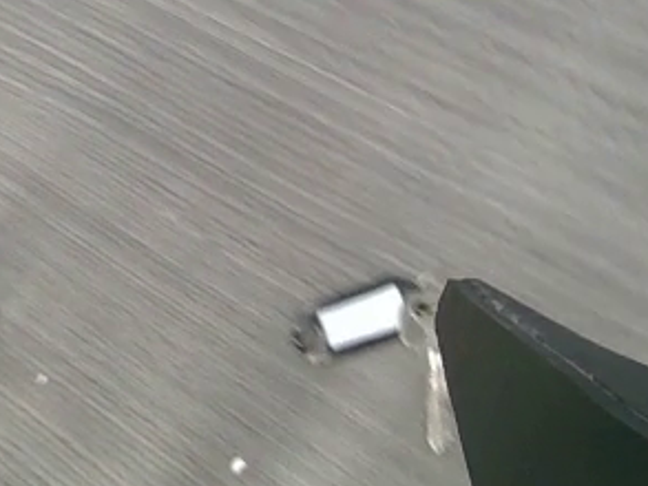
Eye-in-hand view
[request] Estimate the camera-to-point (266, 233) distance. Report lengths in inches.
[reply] About 12.8 in
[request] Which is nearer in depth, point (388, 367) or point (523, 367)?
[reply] Point (523, 367)
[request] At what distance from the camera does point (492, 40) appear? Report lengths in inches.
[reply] About 13.4 in
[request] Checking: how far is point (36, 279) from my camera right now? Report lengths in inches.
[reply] About 12.8 in
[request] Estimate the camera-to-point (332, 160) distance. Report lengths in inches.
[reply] About 13.0 in
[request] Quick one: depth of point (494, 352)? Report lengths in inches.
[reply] About 5.1 in
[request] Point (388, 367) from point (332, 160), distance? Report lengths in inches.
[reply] About 3.1 in
